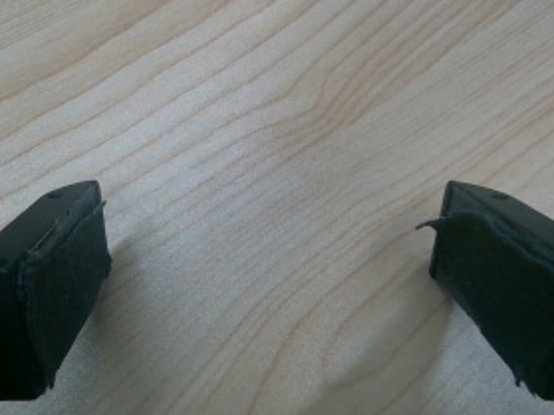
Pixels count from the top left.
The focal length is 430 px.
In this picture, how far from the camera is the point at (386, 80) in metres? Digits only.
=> 0.131
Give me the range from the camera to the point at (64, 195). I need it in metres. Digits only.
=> 0.078
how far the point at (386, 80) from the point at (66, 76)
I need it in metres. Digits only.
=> 0.094
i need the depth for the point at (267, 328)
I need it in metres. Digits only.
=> 0.096
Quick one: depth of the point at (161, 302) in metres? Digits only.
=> 0.096
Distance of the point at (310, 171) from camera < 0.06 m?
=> no
